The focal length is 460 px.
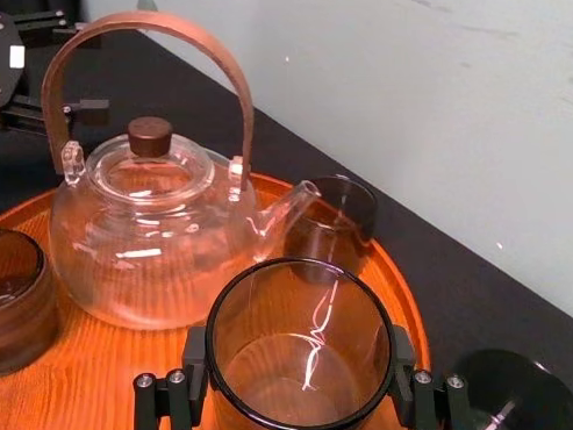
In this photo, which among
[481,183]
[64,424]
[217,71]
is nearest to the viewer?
[64,424]

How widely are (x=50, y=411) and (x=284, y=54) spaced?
0.43m

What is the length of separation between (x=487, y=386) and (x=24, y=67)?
357 millimetres

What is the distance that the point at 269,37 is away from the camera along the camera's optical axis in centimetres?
54.0

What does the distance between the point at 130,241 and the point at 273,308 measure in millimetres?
114

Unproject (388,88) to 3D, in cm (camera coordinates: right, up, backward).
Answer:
(9.7, 12.0, -43.2)

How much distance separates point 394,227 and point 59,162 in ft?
0.94

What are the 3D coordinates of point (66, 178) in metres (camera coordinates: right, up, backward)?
(-0.139, 0.023, -0.286)

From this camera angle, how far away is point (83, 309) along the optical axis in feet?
1.02

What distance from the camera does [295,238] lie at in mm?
344

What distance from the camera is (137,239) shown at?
10.57 inches

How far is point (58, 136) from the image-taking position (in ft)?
0.90

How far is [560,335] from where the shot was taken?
346mm

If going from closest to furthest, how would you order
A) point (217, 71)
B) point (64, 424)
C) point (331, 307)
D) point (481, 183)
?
point (331, 307) < point (64, 424) < point (481, 183) < point (217, 71)

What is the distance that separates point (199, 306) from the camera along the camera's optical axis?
0.967 ft

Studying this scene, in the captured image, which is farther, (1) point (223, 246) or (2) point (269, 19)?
(2) point (269, 19)

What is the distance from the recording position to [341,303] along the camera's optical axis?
0.630ft

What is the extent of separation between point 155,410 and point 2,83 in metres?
0.25

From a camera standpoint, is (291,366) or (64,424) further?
(64,424)

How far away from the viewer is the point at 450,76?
1.247ft

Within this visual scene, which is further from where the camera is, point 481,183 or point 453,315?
point 481,183

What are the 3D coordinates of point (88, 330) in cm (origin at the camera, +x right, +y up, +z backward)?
(-12.9, -7.6, -29.8)

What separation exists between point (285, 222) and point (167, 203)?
0.279 feet
